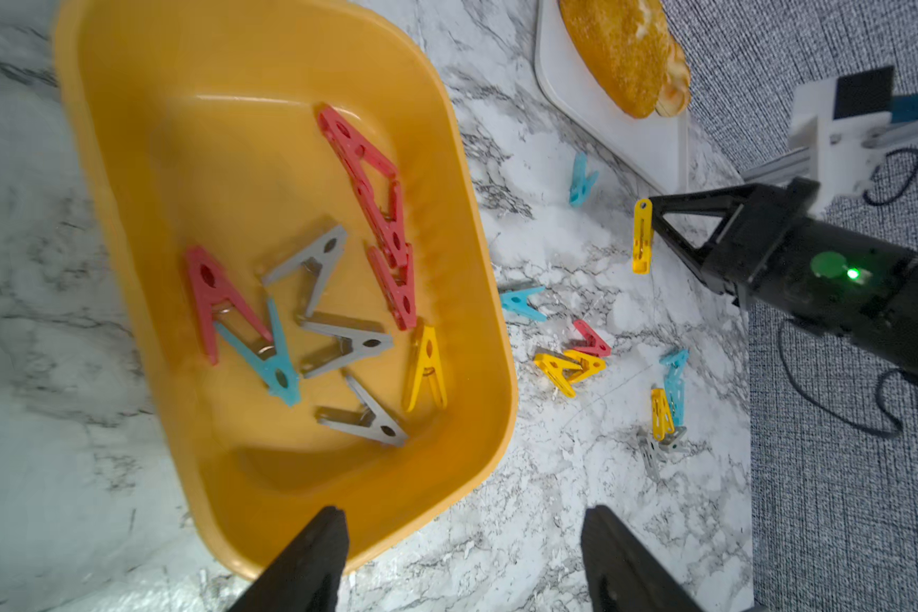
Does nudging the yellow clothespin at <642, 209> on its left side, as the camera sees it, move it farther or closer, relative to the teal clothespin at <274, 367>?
farther
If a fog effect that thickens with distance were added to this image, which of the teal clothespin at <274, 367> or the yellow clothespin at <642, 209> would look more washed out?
the yellow clothespin
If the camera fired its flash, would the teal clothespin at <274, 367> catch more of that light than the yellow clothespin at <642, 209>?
yes
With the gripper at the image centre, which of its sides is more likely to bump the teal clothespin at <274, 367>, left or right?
left
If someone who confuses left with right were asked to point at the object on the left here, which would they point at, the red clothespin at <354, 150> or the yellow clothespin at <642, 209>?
the yellow clothespin
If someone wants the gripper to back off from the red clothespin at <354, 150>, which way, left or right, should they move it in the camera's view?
right
